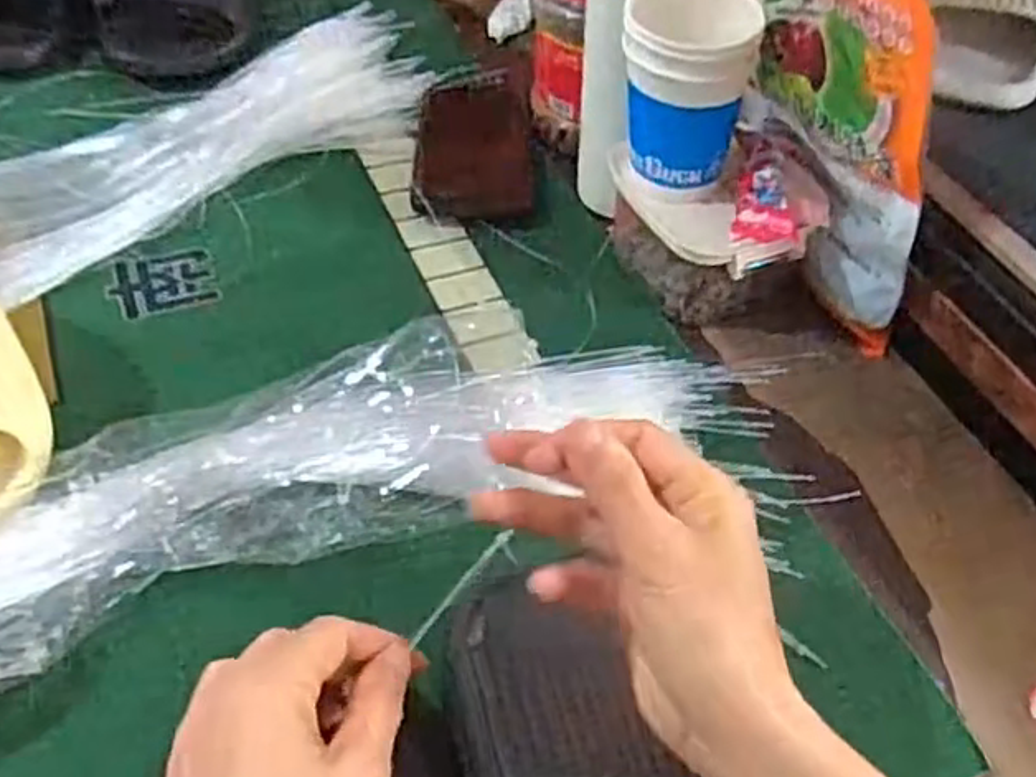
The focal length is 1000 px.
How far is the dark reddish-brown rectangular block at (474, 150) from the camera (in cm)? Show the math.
Edge pixels: (472, 83), (472, 223)
Actual size ≈ 9.5 cm
Size in the image = 223 - 83 = 140 px
Distance from the camera = focal length · actual size / size in the image = 1000 · 9.5 / 140 = 67.9 cm
